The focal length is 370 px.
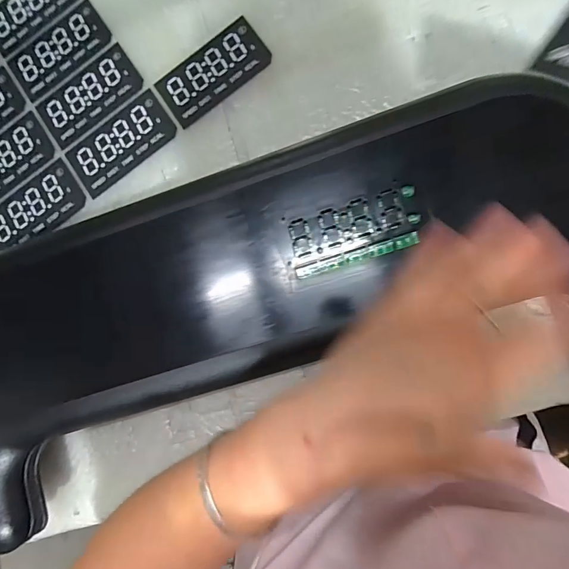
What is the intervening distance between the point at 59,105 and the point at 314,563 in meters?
0.38

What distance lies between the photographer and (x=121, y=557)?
20.9 centimetres

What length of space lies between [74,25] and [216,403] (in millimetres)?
346

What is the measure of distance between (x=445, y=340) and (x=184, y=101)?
269 mm

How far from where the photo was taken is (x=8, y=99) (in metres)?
0.33

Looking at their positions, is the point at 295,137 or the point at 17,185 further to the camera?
the point at 17,185

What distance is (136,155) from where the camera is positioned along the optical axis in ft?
1.02

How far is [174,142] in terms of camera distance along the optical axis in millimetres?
308

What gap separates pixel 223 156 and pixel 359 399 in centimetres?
21.5

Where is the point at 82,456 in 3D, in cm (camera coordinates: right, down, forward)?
(-16.2, 13.8, 30.0)

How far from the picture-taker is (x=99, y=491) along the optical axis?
298mm

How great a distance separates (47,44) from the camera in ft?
1.08

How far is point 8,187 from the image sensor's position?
1.076ft

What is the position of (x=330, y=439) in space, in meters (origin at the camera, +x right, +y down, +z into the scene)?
(0.020, 0.069, 0.166)

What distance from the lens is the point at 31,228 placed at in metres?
0.32

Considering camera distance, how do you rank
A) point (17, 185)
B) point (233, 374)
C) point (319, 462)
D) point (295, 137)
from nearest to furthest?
point (319, 462), point (233, 374), point (295, 137), point (17, 185)

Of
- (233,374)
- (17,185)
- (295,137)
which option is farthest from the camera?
(17,185)

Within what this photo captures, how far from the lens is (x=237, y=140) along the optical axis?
299 millimetres

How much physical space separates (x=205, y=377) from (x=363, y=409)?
0.356ft

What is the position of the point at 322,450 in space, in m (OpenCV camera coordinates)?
(0.017, 0.074, 0.167)

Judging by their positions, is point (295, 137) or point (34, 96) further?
point (34, 96)

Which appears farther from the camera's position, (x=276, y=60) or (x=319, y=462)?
(x=276, y=60)

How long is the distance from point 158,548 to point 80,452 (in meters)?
0.14
